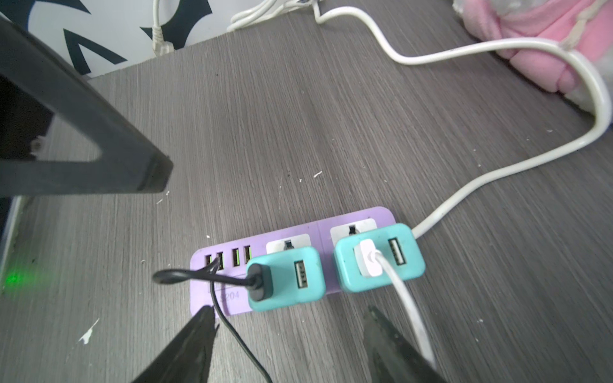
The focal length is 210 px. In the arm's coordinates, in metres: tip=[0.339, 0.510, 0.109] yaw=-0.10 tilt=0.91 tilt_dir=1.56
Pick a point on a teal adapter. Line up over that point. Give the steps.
Teal adapter: pixel (294, 265)
Going straight down, the gripper lands at: (309, 309)
Error right in the image: about -0.002 m
Error up in the image: about 0.021 m
Image right, in the arm's axes = (cos(yaw), sin(yaw)) = (cos(-0.10), sin(-0.10)) = (0.995, -0.100)
Image up, in the arm's axes = (-sin(yaw), cos(yaw)) = (0.100, 0.995)
Move = error right * image right + error up * image up = -0.002 * (0.995, -0.100) + 0.021 * (0.100, 0.995) = (0.000, 0.021) m
Goal = tip + move = (0.339, 0.510) + (0.000, 0.021) = (0.339, 0.531) m
Length of the move = sqrt(0.000^2 + 0.021^2) = 0.021 m
Lined up before moving (within 0.02 m)? 0.021 >= 0.02, so no
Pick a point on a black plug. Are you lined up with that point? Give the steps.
Black plug: pixel (258, 272)
Going straight down, the gripper lands at: (309, 309)
Error right in the image: about -0.018 m
Error up in the image: about 0.017 m
Image right, in the arm's axes = (cos(yaw), sin(yaw)) = (cos(-0.10), sin(-0.10)) = (0.995, -0.100)
Image up, in the arm's axes = (-sin(yaw), cos(yaw)) = (0.100, 0.995)
Move = error right * image right + error up * image up = -0.018 * (0.995, -0.100) + 0.017 * (0.100, 0.995) = (-0.016, 0.019) m
Goal = tip + move = (0.339, 0.510) + (-0.016, 0.019) = (0.323, 0.529) m
Length of the move = sqrt((-0.016)^2 + 0.019^2) = 0.025 m
Lined up (within 0.02 m)? 0.025 >= 0.02, so no
